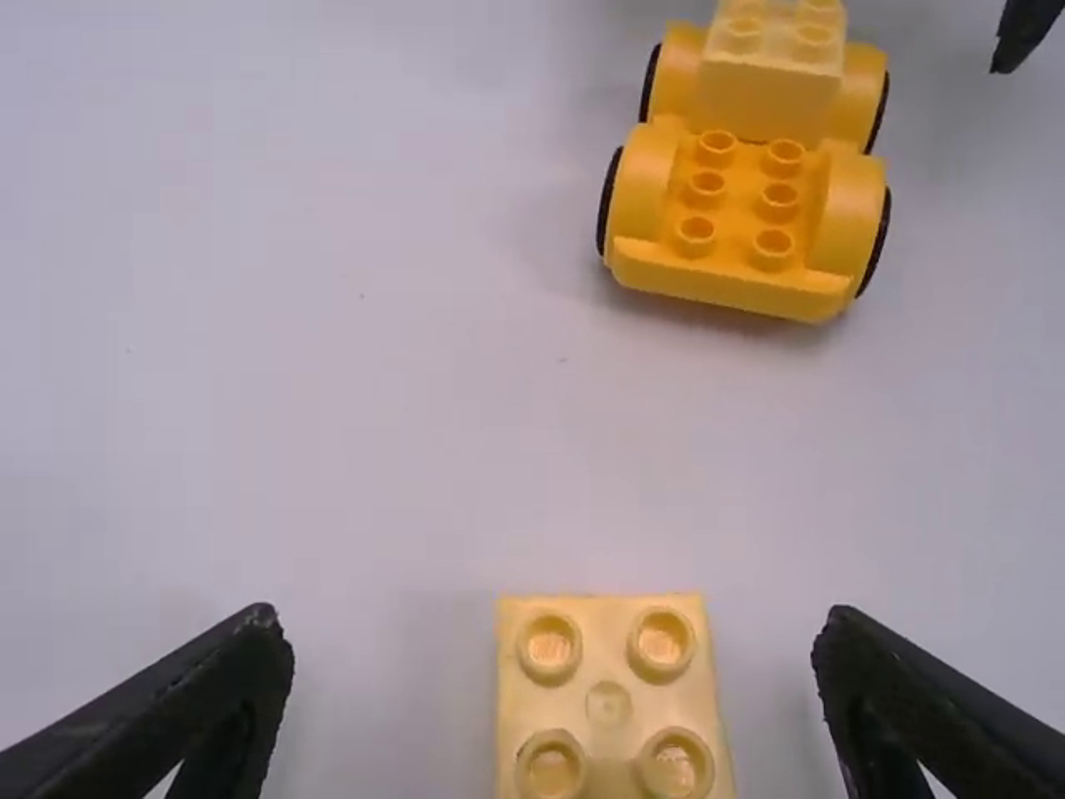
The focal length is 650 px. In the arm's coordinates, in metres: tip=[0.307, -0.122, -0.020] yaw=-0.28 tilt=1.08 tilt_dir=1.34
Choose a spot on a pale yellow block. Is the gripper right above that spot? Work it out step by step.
Pale yellow block: at (609, 708)
Spot straight below the gripper: (550, 641)
Error right in the picture: about 0.009 m
Error up in the picture: about -0.008 m
Picture right, in the arm's axes = (cos(yaw), sin(yaw)) = (cos(-0.28), sin(-0.28)) = (0.961, -0.276)
Picture up, in the arm's axes = (-sin(yaw), cos(yaw)) = (0.276, 0.961)
Move = error right * picture right + error up * picture up = 0.009 * (0.961, -0.276) + (-0.008) * (0.276, 0.961) = (0.006, -0.010) m
Goal = tip + move = (0.307, -0.122) + (0.006, -0.010) = (0.313, -0.132) m
Distance to move = sqrt(0.006^2 + (-0.010)^2) = 0.012 m
Lined up (within 0.02 m)? 0.012 < 0.02, so yes
